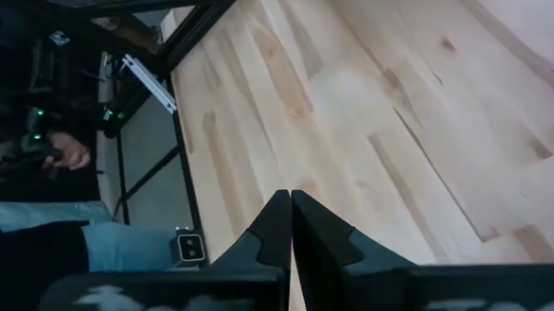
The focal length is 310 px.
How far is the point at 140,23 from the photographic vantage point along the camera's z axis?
0.655 m

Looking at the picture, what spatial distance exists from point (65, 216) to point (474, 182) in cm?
245.2

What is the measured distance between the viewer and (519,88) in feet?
0.993

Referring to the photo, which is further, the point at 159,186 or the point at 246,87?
the point at 159,186

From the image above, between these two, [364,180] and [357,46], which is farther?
[357,46]

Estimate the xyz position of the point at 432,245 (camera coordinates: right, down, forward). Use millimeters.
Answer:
(158, 92, 318)

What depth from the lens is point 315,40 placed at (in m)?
0.470

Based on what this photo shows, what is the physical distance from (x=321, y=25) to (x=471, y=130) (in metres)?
0.264

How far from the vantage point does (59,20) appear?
1.732 ft

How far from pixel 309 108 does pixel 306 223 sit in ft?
1.234

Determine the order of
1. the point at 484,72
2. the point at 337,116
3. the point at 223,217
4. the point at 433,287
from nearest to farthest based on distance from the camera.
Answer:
the point at 433,287 → the point at 484,72 → the point at 337,116 → the point at 223,217

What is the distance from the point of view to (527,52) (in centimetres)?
30.5

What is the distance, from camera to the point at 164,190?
2.069 meters

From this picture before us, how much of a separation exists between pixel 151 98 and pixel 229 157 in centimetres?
36.0

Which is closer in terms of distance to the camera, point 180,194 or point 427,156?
point 427,156

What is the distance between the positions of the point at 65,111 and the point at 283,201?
2.606 ft

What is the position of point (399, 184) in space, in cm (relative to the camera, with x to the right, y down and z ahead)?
(13.7, 3.3, 35.1)

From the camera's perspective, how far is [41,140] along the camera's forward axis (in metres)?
0.638

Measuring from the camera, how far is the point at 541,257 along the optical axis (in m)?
0.268

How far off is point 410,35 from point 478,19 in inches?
2.74

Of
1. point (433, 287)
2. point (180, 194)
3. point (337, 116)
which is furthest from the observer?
point (180, 194)

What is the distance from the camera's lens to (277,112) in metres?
0.487

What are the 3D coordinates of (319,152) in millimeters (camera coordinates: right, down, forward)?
(58, -4, 423)
